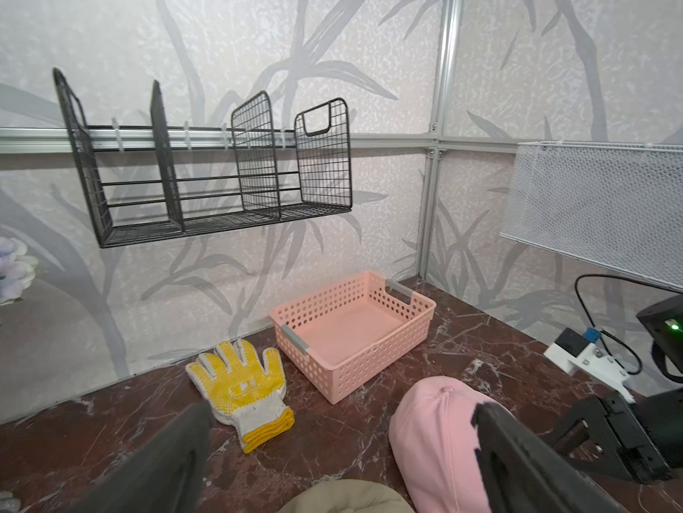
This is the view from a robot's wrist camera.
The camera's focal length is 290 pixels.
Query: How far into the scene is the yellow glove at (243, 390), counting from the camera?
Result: It's about 490 mm away.
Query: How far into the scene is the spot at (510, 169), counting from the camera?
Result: It's about 692 mm away.
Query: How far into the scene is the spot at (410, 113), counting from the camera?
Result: It's about 770 mm away.
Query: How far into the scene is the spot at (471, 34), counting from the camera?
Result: It's about 713 mm away.
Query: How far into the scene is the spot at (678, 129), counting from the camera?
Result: It's about 468 mm away.
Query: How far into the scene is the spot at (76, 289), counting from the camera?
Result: It's about 475 mm away.
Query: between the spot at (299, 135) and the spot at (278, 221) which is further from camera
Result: Farther: the spot at (299, 135)
